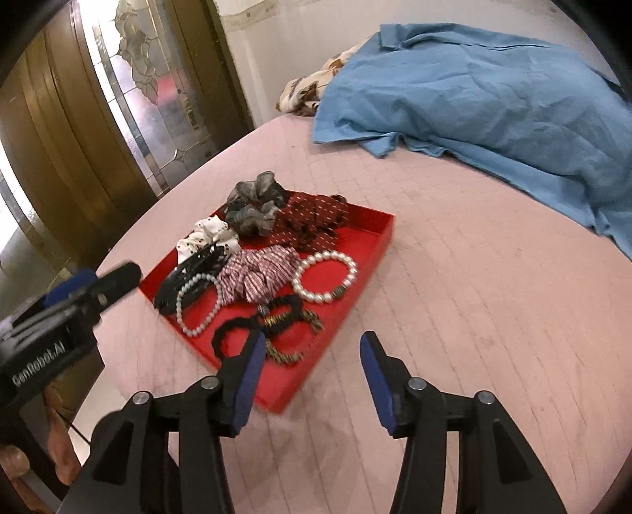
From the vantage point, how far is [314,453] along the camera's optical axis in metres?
0.15

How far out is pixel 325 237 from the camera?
28.0 cm

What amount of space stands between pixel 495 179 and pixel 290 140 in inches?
18.94

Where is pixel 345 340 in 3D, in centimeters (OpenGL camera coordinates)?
(3.1, -6.2, -21.7)

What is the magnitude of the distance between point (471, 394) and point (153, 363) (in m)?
0.33

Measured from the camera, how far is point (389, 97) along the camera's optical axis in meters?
0.40

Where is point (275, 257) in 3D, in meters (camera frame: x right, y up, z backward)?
(-0.037, 0.015, -0.240)

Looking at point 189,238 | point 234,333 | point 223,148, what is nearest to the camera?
point 234,333

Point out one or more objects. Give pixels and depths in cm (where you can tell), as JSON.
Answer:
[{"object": "pink tabletop", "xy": [474, 277], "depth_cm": 23.2}, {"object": "red tray", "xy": [367, 253]}]

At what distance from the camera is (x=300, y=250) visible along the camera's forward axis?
28.6 centimetres

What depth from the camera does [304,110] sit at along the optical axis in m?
0.62

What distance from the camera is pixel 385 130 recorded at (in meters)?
0.45

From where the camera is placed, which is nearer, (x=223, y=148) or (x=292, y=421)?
(x=292, y=421)

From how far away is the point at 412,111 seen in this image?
0.39 m

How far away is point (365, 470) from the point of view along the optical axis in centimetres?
13.8

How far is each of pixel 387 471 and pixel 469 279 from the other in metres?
0.21

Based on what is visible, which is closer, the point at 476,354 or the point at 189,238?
the point at 476,354

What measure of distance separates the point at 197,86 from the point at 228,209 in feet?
2.93
